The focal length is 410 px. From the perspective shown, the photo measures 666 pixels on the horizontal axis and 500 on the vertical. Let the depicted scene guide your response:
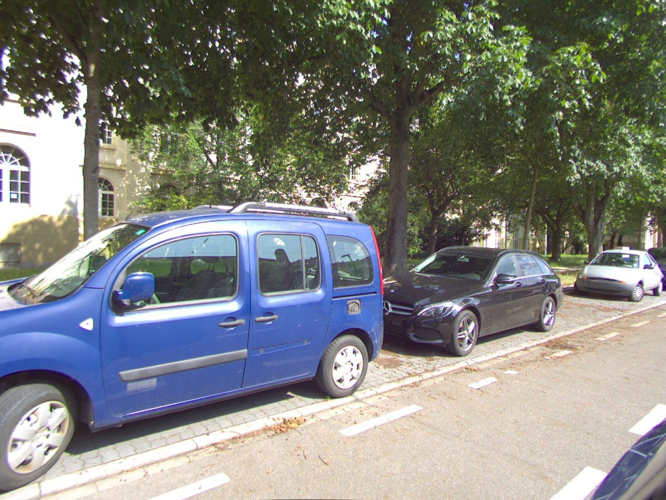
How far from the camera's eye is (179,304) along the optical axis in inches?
174

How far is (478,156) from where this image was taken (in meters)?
17.0

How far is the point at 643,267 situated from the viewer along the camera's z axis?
12573mm

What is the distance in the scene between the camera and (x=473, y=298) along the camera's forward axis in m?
5.94

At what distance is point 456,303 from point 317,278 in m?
2.55

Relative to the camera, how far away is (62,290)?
9.21ft

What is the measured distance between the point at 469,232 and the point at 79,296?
3528cm

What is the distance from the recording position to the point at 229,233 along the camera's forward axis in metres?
3.31

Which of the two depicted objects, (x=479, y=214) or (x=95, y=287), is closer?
(x=95, y=287)

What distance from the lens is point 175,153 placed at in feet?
71.6

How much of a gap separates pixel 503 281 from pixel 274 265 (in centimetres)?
373

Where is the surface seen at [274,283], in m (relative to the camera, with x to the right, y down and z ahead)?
(-0.67, 0.36, 4.71)

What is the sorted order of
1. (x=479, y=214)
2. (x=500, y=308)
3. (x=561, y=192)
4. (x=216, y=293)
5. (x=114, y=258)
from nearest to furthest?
(x=114, y=258), (x=216, y=293), (x=500, y=308), (x=561, y=192), (x=479, y=214)

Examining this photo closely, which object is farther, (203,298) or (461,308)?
(461,308)

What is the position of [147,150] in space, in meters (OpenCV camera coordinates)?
(-9.18, -4.75, 19.94)

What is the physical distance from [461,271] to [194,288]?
208 inches

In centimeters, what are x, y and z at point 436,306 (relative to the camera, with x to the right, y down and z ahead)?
(144, 77, 591)

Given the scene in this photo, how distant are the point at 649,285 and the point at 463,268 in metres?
8.04

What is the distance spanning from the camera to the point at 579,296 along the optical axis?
12.5m

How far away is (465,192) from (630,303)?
10947mm

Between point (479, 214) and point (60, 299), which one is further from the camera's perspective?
point (479, 214)

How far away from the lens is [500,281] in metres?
6.54

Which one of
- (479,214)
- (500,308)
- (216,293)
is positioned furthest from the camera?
(479,214)
